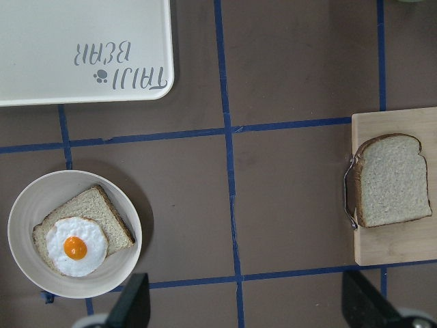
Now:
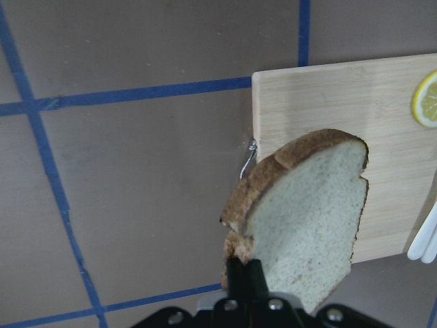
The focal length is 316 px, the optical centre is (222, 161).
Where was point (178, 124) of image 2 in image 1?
[306, 143]
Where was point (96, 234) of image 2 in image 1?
[248, 215]
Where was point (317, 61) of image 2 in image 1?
[391, 108]
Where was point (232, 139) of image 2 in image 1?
[339, 155]
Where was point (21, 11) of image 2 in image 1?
[233, 82]
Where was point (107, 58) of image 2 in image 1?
[271, 105]
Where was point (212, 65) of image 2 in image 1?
[328, 109]
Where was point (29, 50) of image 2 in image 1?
[233, 101]
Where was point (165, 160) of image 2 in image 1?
[296, 166]
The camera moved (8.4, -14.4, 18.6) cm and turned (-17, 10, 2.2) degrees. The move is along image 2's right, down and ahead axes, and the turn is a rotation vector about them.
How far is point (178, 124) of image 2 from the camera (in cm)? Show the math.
Same point in image 1: (306, 143)
Lens distortion: small
Corrected for the turn = (306, 143) rotated by (17, -10, -2.2) degrees = (249, 44)
Parallax in y = 44 − 124 = -80 px
Pixels from centre = 44 − 161 = -117 px
Depth = (focal length × move down − pixels from centre × move ahead) / parallax = (316 × (-14.4) − (-117) × 18.6) / (-80) = (-4550.4 − (-2176.2)) / (-80) = -2374.2 / (-80) = 29.7 cm
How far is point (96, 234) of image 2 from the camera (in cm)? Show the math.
Same point in image 1: (248, 215)
Lens distortion: small
Corrected for the turn = (248, 215) rotated by (17, -10, -2.2) degrees = (193, 120)
Parallax in y = 120 − 234 = -114 px
Pixels from centre = 120 − 161 = -41 px
Depth = (focal length × move down − pixels from centre × move ahead) / parallax = (316 × (-14.4) − (-41) × 18.6) / (-114) = (-4550.4 − (-762.6)) / (-114) = -3787.8 / (-114) = 33.2 cm
